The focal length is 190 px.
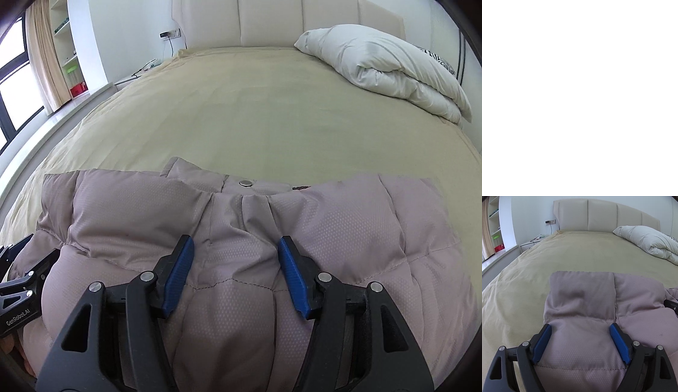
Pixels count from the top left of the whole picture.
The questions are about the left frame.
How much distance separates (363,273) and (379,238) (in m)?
0.03

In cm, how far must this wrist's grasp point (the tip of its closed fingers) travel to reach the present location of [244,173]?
9.0

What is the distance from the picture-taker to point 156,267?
8.0 centimetres

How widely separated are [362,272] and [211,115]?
0.30 m

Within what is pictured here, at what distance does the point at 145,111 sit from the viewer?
0.35 metres

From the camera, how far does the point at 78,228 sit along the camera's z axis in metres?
0.11

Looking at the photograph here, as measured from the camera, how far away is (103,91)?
3.436ft

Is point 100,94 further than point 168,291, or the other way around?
point 100,94

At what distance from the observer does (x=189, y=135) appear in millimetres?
258

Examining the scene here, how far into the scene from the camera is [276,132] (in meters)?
0.25

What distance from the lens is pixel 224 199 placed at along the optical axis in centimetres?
13.3

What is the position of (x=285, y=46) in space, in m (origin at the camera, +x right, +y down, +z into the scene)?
(0.327, -0.959, 0.910)

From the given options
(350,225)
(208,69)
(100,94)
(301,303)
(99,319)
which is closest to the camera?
(99,319)

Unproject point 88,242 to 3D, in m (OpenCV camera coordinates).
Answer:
(-0.110, 0.037, 0.105)

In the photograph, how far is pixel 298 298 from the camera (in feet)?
0.23

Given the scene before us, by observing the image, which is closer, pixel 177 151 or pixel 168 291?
pixel 168 291

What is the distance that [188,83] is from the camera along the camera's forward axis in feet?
1.49

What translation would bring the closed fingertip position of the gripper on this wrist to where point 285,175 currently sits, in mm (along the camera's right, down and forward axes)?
(51, -56, 63)

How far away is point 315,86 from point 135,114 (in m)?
0.44

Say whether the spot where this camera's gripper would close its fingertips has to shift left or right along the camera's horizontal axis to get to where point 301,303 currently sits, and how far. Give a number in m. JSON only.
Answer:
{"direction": "right", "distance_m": 0.027}

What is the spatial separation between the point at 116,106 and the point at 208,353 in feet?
1.95

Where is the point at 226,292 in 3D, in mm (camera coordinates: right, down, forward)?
(-4, 50, 86)

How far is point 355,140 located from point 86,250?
1.141 ft

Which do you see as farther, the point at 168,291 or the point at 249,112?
the point at 249,112

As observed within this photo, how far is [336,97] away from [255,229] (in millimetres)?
408

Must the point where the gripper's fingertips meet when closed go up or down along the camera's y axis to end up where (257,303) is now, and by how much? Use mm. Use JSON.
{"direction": "down", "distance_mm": 20}

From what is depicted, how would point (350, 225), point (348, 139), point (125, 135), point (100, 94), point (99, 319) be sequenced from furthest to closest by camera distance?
point (100, 94) → point (125, 135) → point (348, 139) → point (350, 225) → point (99, 319)
